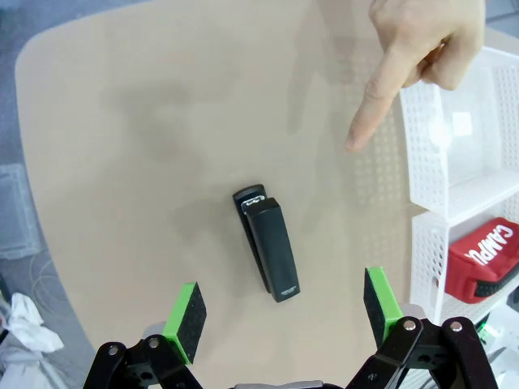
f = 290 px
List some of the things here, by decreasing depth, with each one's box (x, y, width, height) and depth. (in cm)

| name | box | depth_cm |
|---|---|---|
| clear plastic container | [0, 164, 41, 95] | 94.2 |
| white plastic bag | [3, 293, 61, 60] | 90.3 |
| white plastic basket | [401, 48, 118, 176] | 37.5 |
| red pouch | [445, 217, 74, 86] | 34.7 |
| white plastic basket | [410, 194, 109, 131] | 32.5 |
| black stapler | [233, 184, 67, 118] | 24.3 |

